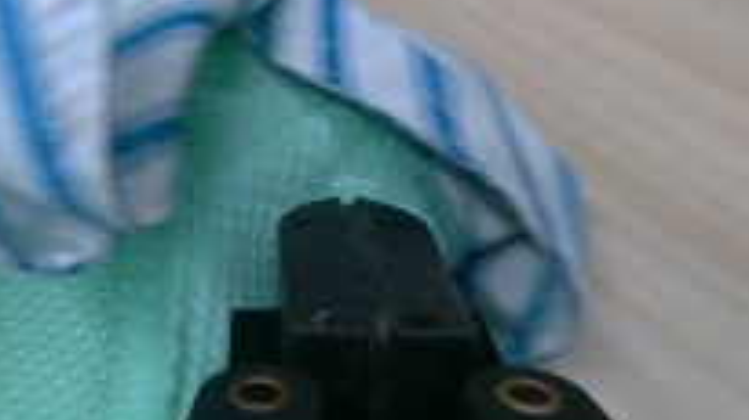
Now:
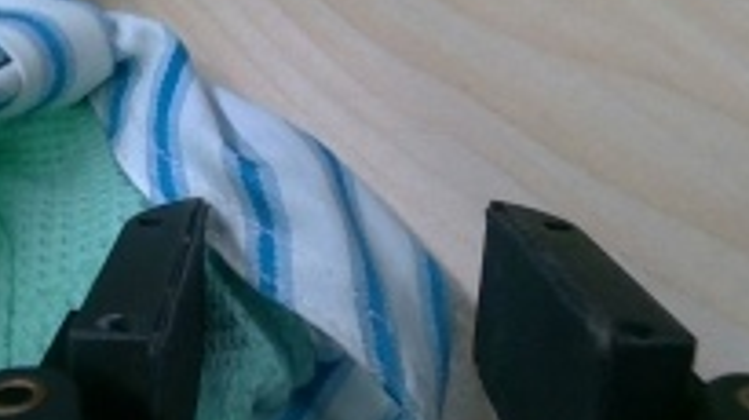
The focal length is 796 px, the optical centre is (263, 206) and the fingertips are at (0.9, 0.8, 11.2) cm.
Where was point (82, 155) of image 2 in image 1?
[230, 71]
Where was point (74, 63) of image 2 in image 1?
out of view
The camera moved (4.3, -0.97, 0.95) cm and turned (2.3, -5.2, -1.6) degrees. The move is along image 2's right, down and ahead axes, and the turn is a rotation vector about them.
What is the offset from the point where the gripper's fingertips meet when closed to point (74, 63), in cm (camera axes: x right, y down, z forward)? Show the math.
In image 1: out of view, so can't triangulate
Estimated depth ≈ 11.0 cm
Right of the camera = (x - centre x) × depth / focal length = (74 - 263) × 11.0 / 796 = -2.6 cm
Down from the camera = (y - centre y) × depth / focal length = (63 - 206) × 11.0 / 796 = -2.0 cm
From the fingertips = (right, down, depth) - fingertips = (-2.6, -2.0, 11.0) - (0.9, 0.8, 11.2) = (-3.5, -2.8, -0.2) cm
Between the fingers? no
